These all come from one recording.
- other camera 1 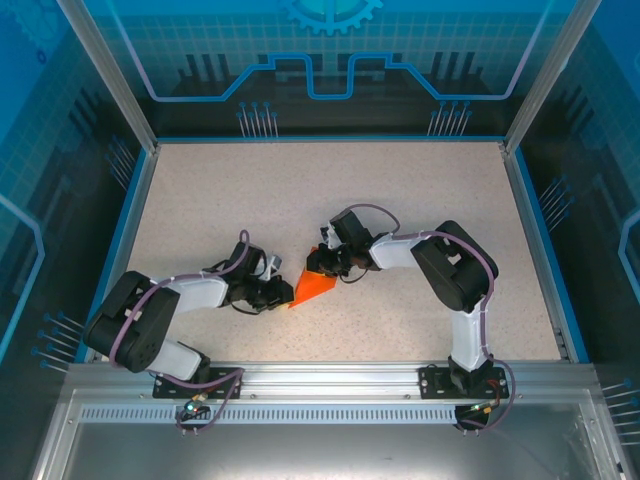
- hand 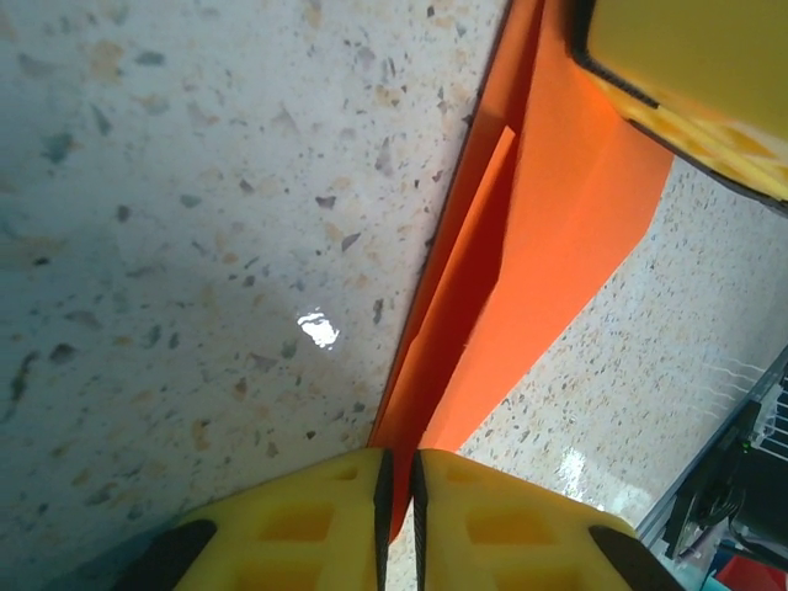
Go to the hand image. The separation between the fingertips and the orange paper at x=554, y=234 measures 6.2 cm.
